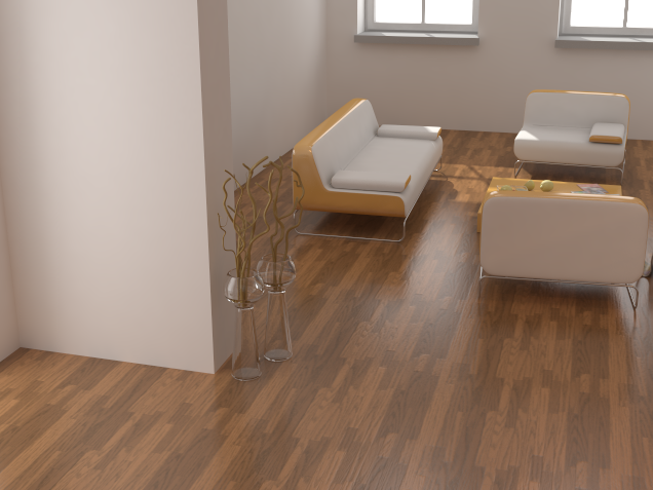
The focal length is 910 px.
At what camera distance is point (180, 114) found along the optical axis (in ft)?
13.7

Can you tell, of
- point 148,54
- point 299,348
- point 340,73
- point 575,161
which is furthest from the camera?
point 340,73

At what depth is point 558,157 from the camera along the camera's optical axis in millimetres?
7812

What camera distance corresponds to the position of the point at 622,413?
166 inches

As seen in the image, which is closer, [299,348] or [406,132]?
[299,348]

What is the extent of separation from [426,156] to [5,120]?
379cm

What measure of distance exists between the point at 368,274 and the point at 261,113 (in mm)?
2816

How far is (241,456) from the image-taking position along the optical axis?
12.7ft

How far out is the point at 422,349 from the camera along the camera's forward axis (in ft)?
15.8

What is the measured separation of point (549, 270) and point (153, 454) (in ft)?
8.40

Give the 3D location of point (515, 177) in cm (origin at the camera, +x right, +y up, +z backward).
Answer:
(167, 60, -804)

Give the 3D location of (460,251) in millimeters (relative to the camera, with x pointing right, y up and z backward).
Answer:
(916, -40, -6253)

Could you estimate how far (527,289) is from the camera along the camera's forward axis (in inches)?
221

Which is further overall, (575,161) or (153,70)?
(575,161)

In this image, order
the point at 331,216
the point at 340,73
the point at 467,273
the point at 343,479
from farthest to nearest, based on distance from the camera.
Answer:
the point at 340,73 > the point at 331,216 > the point at 467,273 > the point at 343,479

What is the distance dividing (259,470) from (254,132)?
466cm

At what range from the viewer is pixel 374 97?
10.0m

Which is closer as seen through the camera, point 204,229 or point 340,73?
point 204,229

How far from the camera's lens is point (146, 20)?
407 cm

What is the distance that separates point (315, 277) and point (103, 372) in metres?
1.66

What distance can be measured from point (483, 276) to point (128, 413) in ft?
7.38

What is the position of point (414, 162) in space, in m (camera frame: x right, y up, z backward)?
(0.69, 0.64, -7.11)

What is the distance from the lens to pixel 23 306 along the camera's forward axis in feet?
15.7
